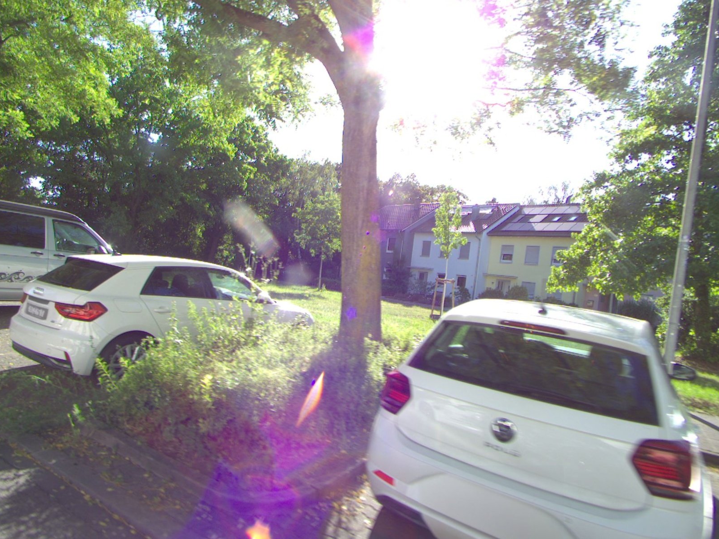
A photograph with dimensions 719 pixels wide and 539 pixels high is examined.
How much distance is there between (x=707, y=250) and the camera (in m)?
12.2

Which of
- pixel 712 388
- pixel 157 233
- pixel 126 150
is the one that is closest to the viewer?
pixel 712 388

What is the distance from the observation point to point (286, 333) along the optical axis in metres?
5.45

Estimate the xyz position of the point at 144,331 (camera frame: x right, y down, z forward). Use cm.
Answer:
(-226, 63, 460)

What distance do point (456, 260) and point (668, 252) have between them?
25570 millimetres

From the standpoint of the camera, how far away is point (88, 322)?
13.8 ft

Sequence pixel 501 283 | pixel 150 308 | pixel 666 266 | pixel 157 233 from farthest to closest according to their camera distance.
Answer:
pixel 157 233
pixel 501 283
pixel 666 266
pixel 150 308

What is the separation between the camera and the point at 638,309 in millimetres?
28106

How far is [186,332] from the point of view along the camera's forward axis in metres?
4.64

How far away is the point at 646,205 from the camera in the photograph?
1404 centimetres

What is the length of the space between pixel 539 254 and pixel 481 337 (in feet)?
114

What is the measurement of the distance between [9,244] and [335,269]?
40.4 metres

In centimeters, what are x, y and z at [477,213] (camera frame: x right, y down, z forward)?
(1051, -485, 4007)

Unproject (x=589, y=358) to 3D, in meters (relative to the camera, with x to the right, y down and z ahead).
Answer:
(1.21, 0.45, 2.35)

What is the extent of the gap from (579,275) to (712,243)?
3877 mm

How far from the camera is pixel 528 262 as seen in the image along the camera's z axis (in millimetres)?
35219

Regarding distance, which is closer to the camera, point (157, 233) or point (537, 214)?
point (537, 214)

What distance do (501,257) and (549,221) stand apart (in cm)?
464

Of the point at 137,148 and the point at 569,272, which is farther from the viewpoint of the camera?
the point at 137,148

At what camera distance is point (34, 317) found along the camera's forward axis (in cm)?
450

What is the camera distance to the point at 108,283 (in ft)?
14.8

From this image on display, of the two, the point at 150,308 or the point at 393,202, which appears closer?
the point at 150,308

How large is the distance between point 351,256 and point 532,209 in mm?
37830
